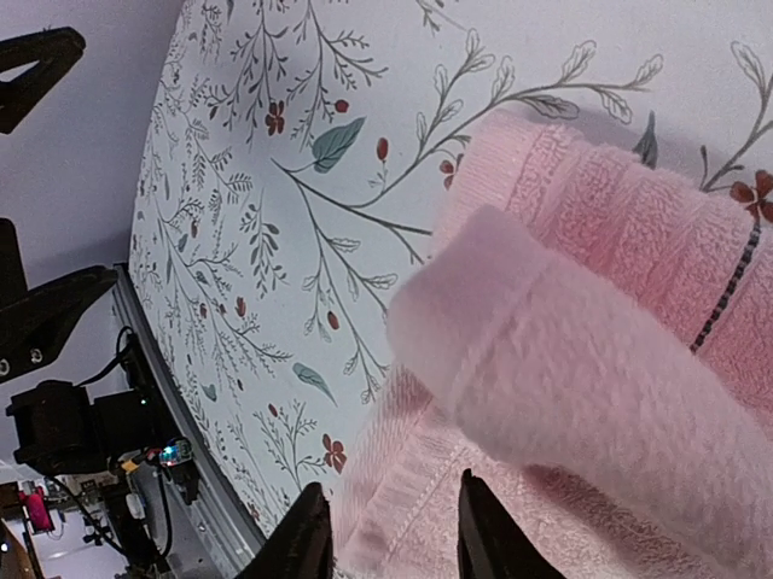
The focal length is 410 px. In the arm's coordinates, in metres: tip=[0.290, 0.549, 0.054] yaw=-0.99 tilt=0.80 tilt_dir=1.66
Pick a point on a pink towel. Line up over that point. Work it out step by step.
Pink towel: at (393, 515)
Spot straight below the gripper: (450, 460)
Gap right in the picture ≈ -0.019 m
Gap up in the picture ≈ -0.028 m
Picture right, in the arm's axes = (cos(yaw), sin(yaw)) = (cos(-0.99), sin(-0.99)) = (0.549, -0.836)
Picture up, in the arm's axes = (-sin(yaw), cos(yaw)) = (0.836, 0.549)
Move = gap right · picture right + gap up · picture up = -0.019 · (0.549, -0.836) + (-0.028) · (0.836, 0.549) = (-0.034, 0.001) m
Goal = tip + move = (0.290, 0.549) + (-0.034, 0.001) = (0.256, 0.550) m
Length of the move = √((-0.034)² + 0.001²) = 0.034 m
Lined up before the move (within 0.02 m)? 0.034 ≥ 0.02, so no
